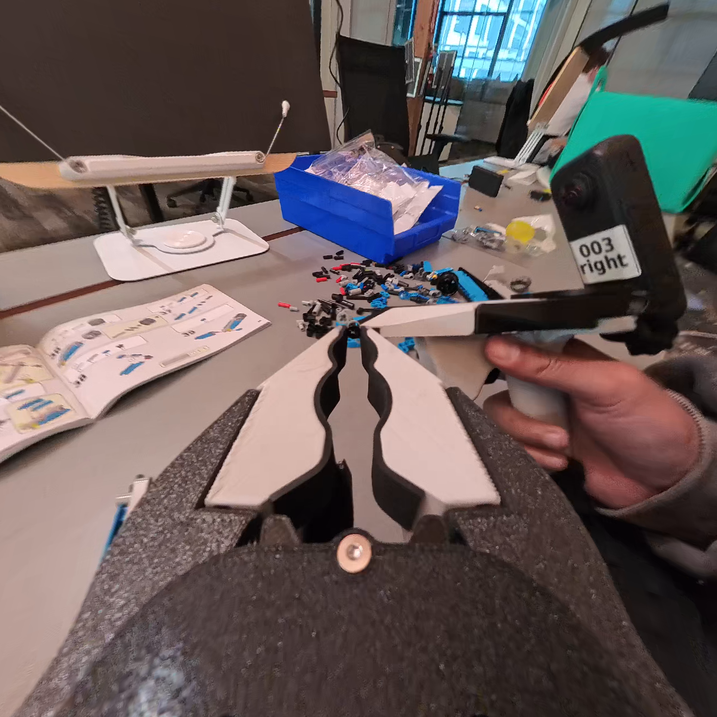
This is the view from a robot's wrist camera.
The open instruction booklet seen at (116,349) and the point at (46,588): which is further from the camera? Tell me briefly.
Answer: The open instruction booklet seen at (116,349), I'd say.
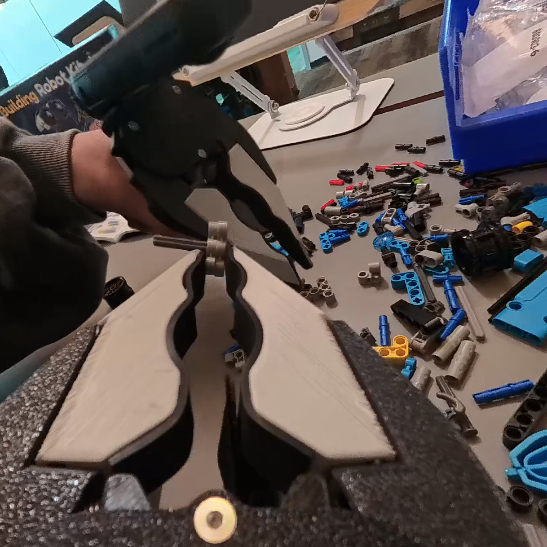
The point at (54,285) and the dark grey axle seen at (178,242): which is further from the camera? Tell me briefly.
Answer: The point at (54,285), I'd say.
